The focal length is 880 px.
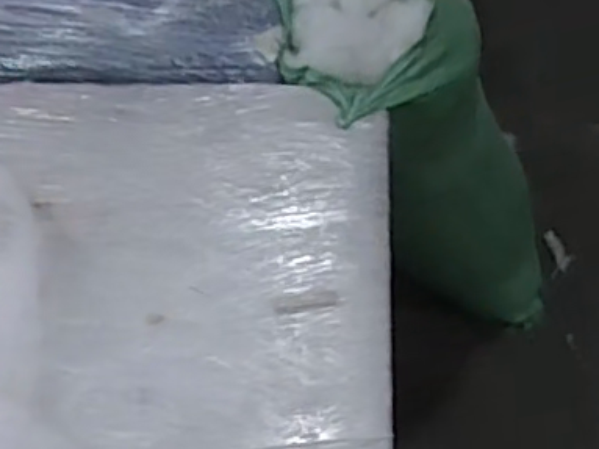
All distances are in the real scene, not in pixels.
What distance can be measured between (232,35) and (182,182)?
0.706 ft

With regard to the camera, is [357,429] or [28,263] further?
[28,263]

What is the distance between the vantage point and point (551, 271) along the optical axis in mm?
1565

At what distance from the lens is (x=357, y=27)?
1.051 meters

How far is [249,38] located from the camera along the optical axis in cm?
105.7

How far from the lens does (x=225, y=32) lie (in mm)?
1065

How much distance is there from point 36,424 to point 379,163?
44.2 centimetres

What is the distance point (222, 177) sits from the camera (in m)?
0.950

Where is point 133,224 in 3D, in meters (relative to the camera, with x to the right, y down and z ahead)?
(-0.172, 0.001, 0.917)

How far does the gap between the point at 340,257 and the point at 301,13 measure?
0.333 metres

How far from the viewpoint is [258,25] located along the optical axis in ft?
3.479

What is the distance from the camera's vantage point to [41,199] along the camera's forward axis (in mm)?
926

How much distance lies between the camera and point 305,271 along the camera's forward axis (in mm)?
883

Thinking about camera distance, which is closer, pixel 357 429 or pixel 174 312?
pixel 357 429

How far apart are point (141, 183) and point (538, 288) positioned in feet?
2.800

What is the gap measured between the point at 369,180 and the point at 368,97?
108 millimetres

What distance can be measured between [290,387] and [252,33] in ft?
1.473

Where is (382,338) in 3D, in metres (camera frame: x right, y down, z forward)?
(0.080, 0.111, 0.839)

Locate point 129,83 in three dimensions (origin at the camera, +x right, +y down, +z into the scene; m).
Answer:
(-0.202, -0.165, 1.064)

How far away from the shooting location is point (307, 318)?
0.855m
